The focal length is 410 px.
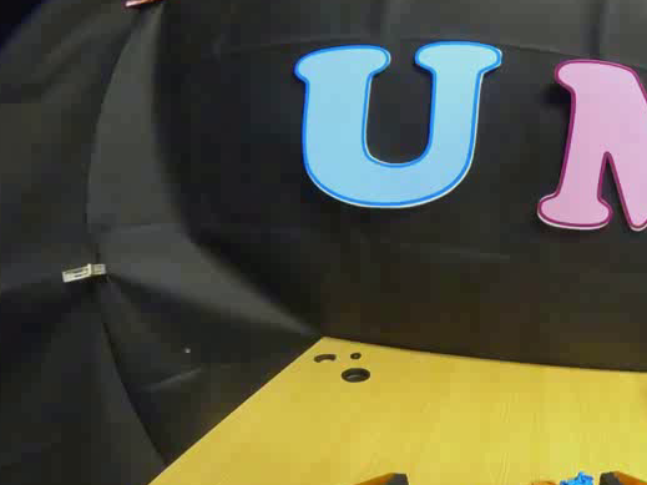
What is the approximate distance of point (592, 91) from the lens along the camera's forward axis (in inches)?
17.61

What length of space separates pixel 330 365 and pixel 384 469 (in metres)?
0.328

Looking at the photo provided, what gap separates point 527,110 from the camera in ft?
1.665

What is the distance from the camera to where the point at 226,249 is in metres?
0.874

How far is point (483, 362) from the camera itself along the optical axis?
67.4cm

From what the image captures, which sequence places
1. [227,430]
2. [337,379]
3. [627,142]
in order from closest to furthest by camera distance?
[627,142] → [227,430] → [337,379]

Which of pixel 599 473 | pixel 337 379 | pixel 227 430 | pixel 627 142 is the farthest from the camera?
pixel 337 379

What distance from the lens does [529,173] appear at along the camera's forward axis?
53.3 cm

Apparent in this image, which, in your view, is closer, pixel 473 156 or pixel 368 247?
pixel 473 156

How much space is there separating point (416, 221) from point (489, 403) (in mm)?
360

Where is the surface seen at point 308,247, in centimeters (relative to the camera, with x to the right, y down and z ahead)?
(-2.9, 1.0, 77.1)

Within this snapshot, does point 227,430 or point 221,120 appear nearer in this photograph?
point 227,430

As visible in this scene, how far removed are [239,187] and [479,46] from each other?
0.522 metres

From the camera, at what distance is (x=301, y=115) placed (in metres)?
0.687

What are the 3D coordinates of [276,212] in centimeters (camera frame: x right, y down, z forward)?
(-9.5, -6.6, 77.9)

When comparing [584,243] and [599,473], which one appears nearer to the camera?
[599,473]

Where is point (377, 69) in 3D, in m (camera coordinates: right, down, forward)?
(0.057, -0.317, 0.595)

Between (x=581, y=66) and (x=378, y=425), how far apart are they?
0.678 m

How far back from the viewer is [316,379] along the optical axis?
702 millimetres

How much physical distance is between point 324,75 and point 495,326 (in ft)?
1.920

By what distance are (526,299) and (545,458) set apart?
0.307 meters

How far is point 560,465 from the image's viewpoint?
0.359 metres

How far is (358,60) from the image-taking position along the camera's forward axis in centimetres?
60.6
